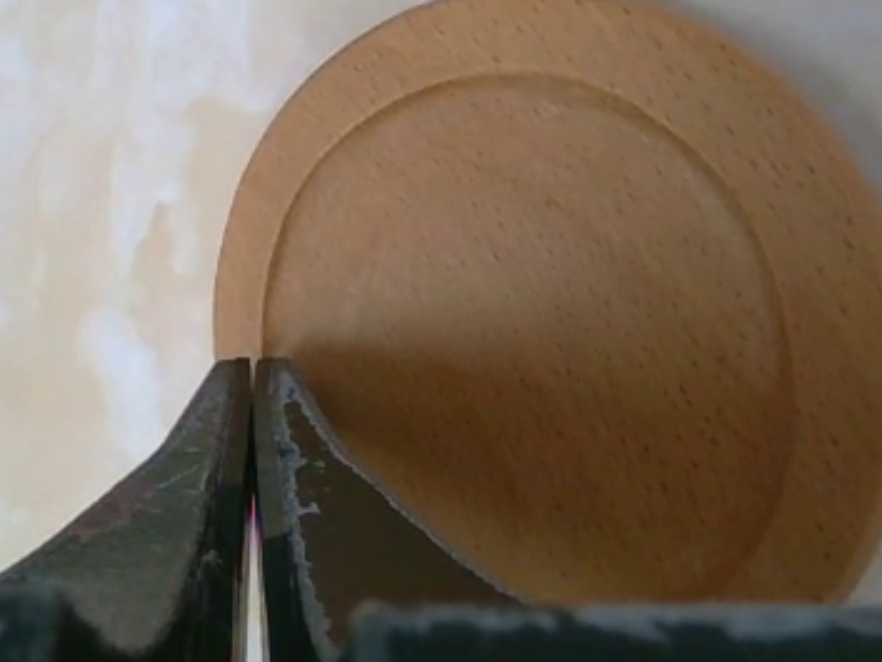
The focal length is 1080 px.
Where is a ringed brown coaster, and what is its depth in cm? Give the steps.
Location: (560, 263)
Edges: (324, 67), (878, 533)
Span in pixels = √((878 - 324)² + (533 - 67)²) = 724 px
Physical span ≈ 8.4 cm
Depth = focal length · physical span / span in pixels = 1080 · 8.4 / 724 = 12.5 cm
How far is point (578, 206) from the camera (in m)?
0.124
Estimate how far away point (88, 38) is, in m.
0.177
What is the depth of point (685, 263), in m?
0.117
